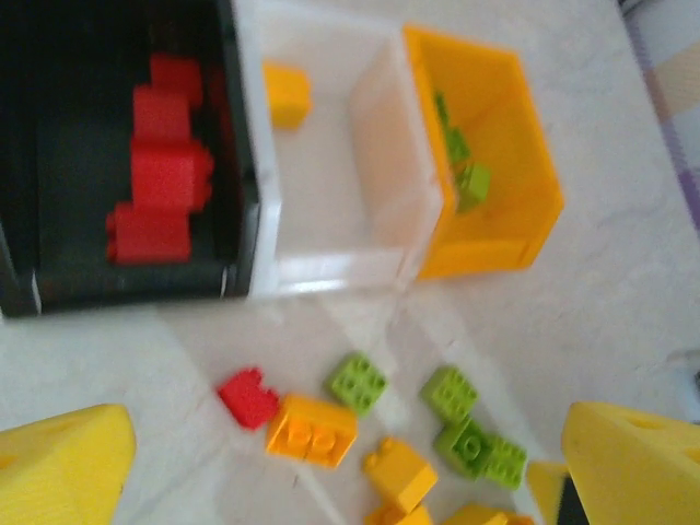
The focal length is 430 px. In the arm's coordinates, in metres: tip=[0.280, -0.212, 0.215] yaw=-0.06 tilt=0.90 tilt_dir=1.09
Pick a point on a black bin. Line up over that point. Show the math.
Black bin: at (109, 287)
Spot straight below the gripper: (200, 421)
Error right in the picture ≈ -0.057 m
Error up in the picture ≈ 0.067 m
Picture right, in the arm's axes = (cos(yaw), sin(yaw)) = (cos(-0.06), sin(-0.06)) = (0.998, -0.060)
Picture up, in the arm's axes = (-sin(yaw), cos(yaw)) = (0.060, 0.998)
Move = error right * picture right + error up * picture up = -0.057 * (0.998, -0.060) + 0.067 * (0.060, 0.998) = (-0.053, 0.070) m
New position = tip + move = (0.280, -0.212) + (-0.053, 0.070) = (0.227, -0.142) m
Distance to move = sqrt((-0.053)^2 + 0.070^2) = 0.088 m
Lined up before the move (within 0.02 m)? 0.088 >= 0.02, so no
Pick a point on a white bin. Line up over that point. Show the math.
White bin: at (328, 219)
Spot straight below the gripper: (200, 421)
Error right in the picture ≈ 0.079 m
Error up in the picture ≈ 0.145 m
Picture right, in the arm's axes = (cos(yaw), sin(yaw)) = (cos(-0.06), sin(-0.06)) = (0.998, -0.060)
Picture up, in the arm's axes = (-sin(yaw), cos(yaw)) = (0.060, 0.998)
Move = error right * picture right + error up * picture up = 0.079 * (0.998, -0.060) + 0.145 * (0.060, 0.998) = (0.088, 0.140) m
New position = tip + move = (0.280, -0.212) + (0.088, 0.140) = (0.368, -0.072) m
Distance to move = sqrt(0.088^2 + 0.140^2) = 0.165 m
Lined up before the move (within 0.02 m)? 0.165 >= 0.02, so no
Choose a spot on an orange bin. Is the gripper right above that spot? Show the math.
Orange bin: at (492, 246)
Spot straight below the gripper: (200, 421)
Error right in the picture ≈ 0.199 m
Error up in the picture ≈ 0.125 m
Picture right, in the arm's axes = (cos(yaw), sin(yaw)) = (cos(-0.06), sin(-0.06)) = (0.998, -0.060)
Picture up, in the arm's axes = (-sin(yaw), cos(yaw)) = (0.060, 0.998)
Move = error right * picture right + error up * picture up = 0.199 * (0.998, -0.060) + 0.125 * (0.060, 0.998) = (0.206, 0.113) m
New position = tip + move = (0.280, -0.212) + (0.206, 0.113) = (0.486, -0.099) m
Distance to move = sqrt(0.206^2 + 0.113^2) = 0.235 m
Lined up (within 0.02 m)? 0.235 >= 0.02, so no
